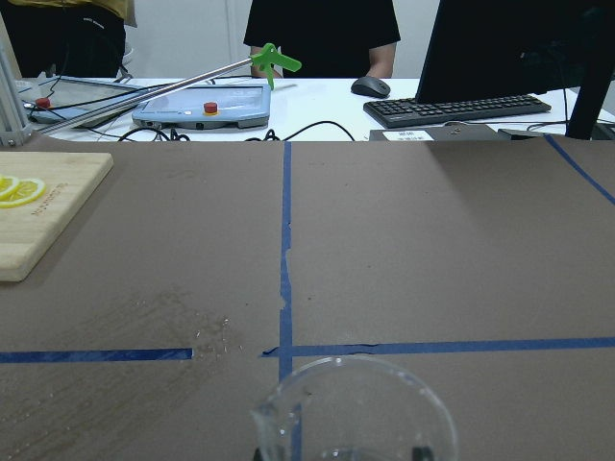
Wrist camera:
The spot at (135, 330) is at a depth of 14.0 inches.
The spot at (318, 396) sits 11.0 inches from the camera.
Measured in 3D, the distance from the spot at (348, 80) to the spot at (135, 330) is 42.9 inches.
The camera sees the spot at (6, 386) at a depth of 12.2 inches.
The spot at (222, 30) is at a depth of 92.2 inches.
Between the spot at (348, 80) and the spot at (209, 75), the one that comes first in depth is the spot at (209, 75).
